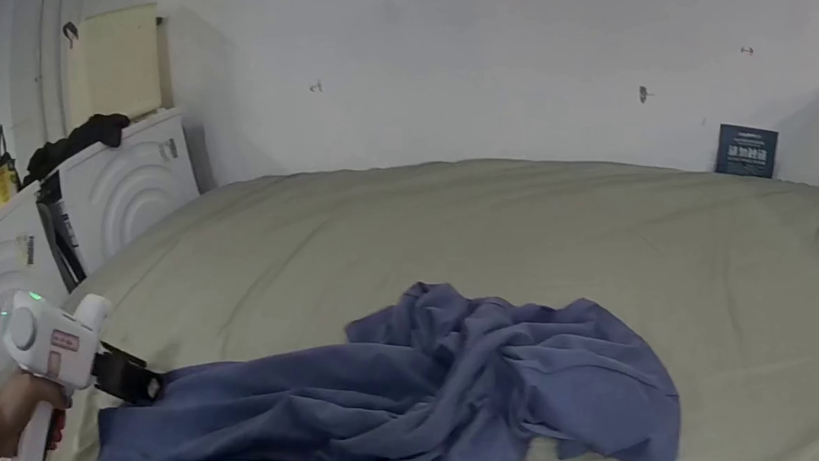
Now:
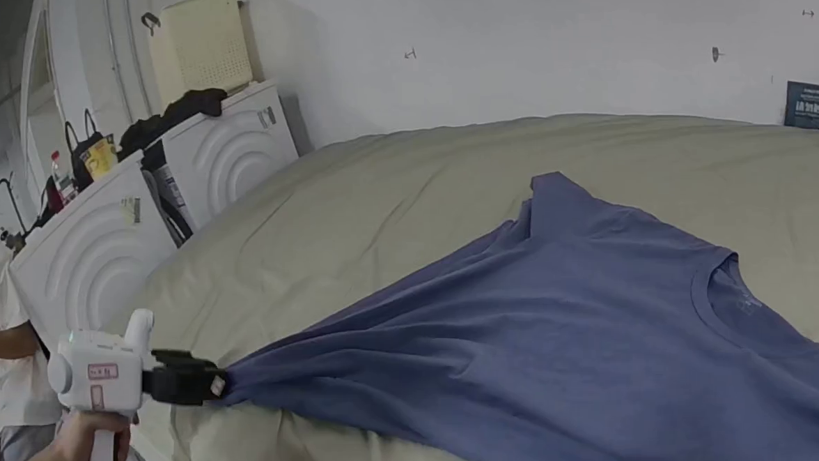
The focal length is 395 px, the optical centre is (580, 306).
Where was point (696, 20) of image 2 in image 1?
[624, 56]
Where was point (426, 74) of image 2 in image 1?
[331, 110]
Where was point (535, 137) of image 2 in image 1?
[435, 186]
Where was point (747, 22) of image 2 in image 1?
[680, 59]
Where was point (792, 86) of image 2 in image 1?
[725, 129]
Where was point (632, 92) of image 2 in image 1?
[550, 135]
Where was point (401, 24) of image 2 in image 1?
[309, 53]
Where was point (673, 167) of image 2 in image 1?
[589, 226]
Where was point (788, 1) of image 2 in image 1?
[726, 37]
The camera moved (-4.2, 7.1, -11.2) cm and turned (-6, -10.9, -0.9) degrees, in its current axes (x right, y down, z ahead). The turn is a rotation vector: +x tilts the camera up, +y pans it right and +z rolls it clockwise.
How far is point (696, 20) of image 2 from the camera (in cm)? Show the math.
In image 1: (624, 56)
Lens distortion: too large to triangulate
Depth ≈ 88.8 cm
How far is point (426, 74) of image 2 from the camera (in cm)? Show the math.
In image 1: (331, 110)
Lens distortion: too large to triangulate
Depth ≈ 112.9 cm
